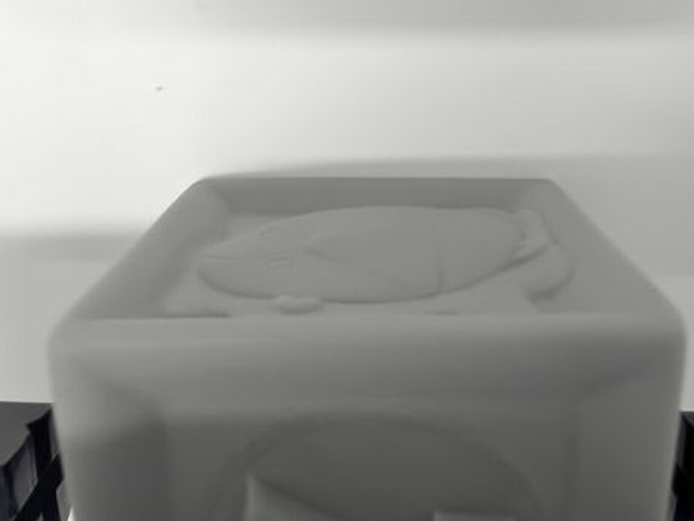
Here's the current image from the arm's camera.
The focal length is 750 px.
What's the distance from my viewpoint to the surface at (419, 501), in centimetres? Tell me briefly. The distance between the lens and the surface at (419, 501) is 7.3 centimetres.
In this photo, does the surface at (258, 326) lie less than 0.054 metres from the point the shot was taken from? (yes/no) no
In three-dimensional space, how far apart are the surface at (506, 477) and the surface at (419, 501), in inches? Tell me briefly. Between the surface at (506, 477) and the surface at (419, 501), the distance is 0.3 inches.
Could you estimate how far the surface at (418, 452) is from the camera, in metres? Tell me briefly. From where the picture was taken, the surface at (418, 452) is about 0.071 metres away.
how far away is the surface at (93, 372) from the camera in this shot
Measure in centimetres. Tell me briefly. The surface at (93, 372) appears at a camera distance of 6.9 centimetres.
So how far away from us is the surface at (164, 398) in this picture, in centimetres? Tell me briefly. The camera sees the surface at (164, 398) at a depth of 7.0 centimetres.
